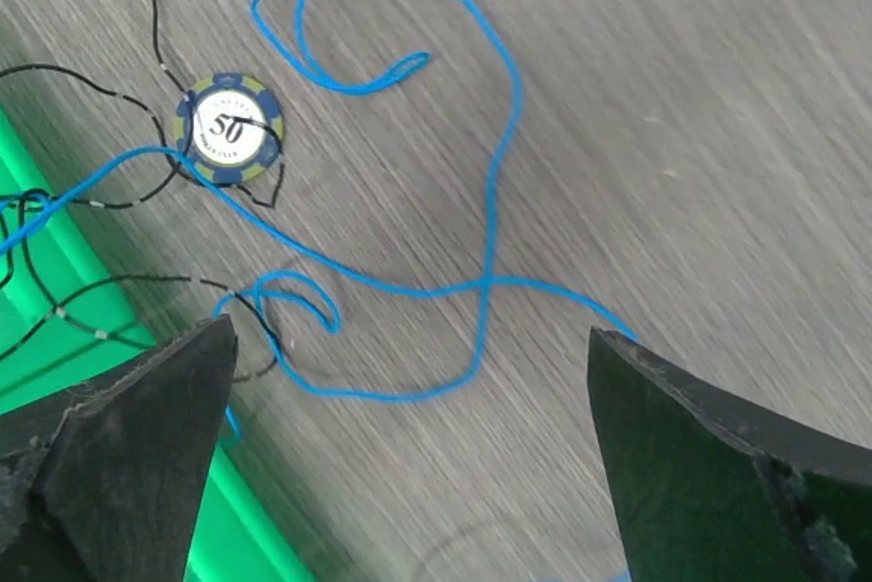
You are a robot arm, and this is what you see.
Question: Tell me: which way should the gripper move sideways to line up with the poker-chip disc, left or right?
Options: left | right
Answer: left

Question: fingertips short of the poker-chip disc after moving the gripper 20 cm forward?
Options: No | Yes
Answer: No

